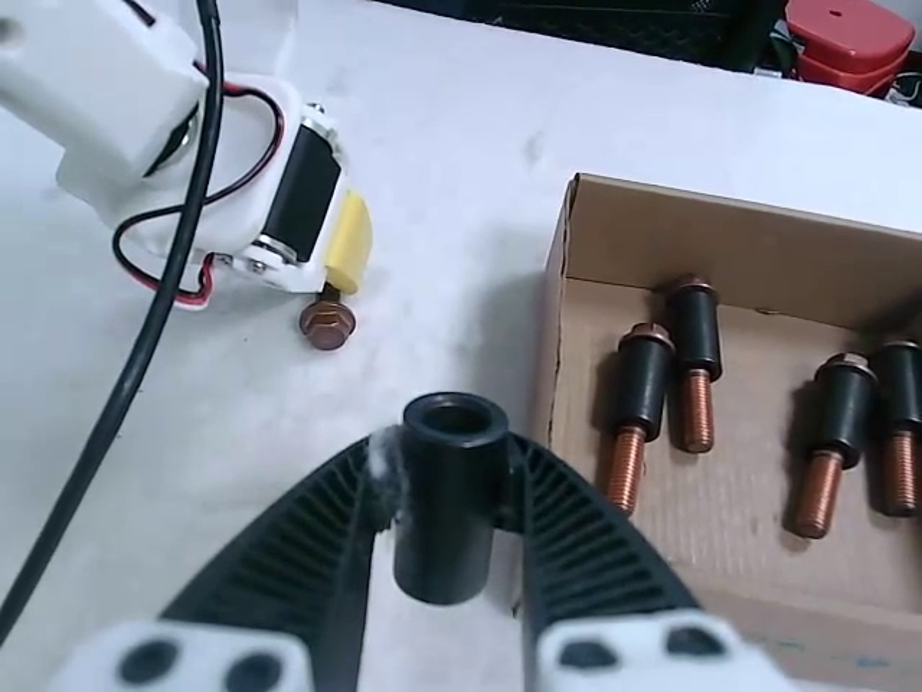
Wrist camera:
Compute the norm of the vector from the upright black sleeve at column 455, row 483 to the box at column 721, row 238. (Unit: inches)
~7 inches
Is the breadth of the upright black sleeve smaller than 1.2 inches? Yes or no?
yes
